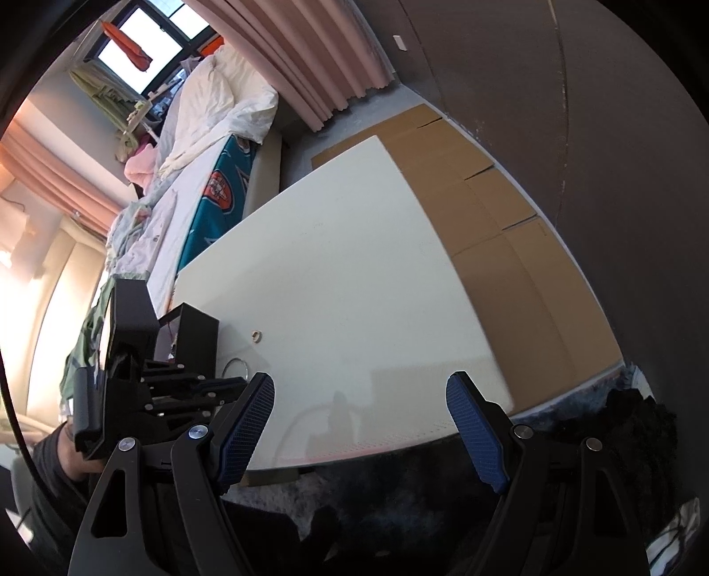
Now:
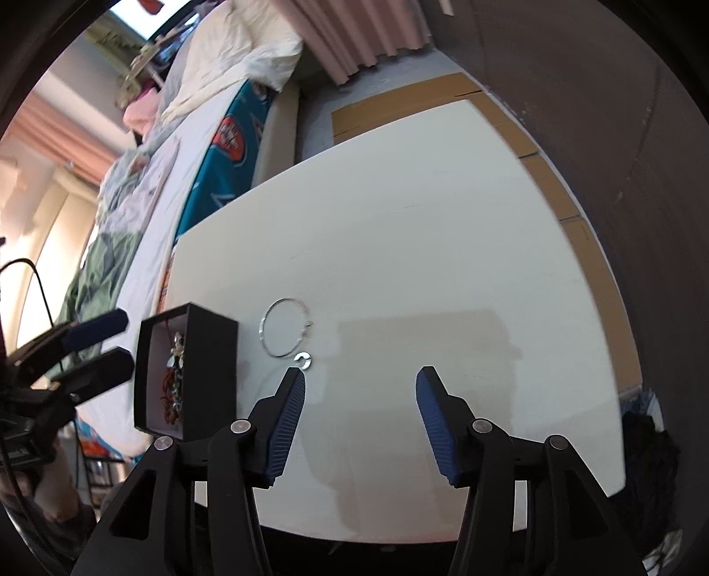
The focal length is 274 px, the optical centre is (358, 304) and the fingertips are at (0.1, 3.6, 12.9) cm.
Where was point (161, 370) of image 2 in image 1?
[163, 360]
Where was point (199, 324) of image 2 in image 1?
[190, 321]
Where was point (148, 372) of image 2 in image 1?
[153, 364]
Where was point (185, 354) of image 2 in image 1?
[176, 345]
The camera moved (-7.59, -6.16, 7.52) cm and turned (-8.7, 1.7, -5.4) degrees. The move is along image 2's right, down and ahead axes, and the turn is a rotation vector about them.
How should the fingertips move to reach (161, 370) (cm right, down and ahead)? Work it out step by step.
Match in image 1: (163, 360)
Lens distortion: significant, but it mostly cancels in the depth
Without the rotation = (163, 360) rotated by (8.7, -1.7, 5.4) degrees = (151, 299)
Disparity in y = 299 − 370 = -71 px
Pixels from centre = 299 − 304 = -5 px
Depth = (focal length × move down − pixels from centre × move ahead) / disparity = (274 × (-6.16) − (-5) × 7.52) / (-71) = (-1687.84 − (-37.6)) / (-71) = -1650.24 / (-71) = 23.2 cm
Right of the camera ≈ -21.2 cm
Down from the camera ≈ 7.0 cm
From the fingertips = (right, down, depth) − fingertips = (-21.2, 7.0, 23.2) − (0.1, 3.6, 12.9) = (-21.3, 3.4, 10.3) cm
Is that point where the fingertips would close? no
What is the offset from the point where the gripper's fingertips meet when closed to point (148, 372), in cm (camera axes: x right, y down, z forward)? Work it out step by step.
Match in image 1: (153, 364)
Lens distortion: too large to triangulate
Depth by eye ≈ 21.8 cm
Right of the camera ≈ -22.1 cm
Down from the camera ≈ 7.1 cm
From the fingertips = (right, down, depth) − fingertips = (-22.1, 7.1, 21.8) − (0.1, 3.6, 12.9) = (-22.2, 3.5, 8.9) cm
Is that point where the fingertips would close? no
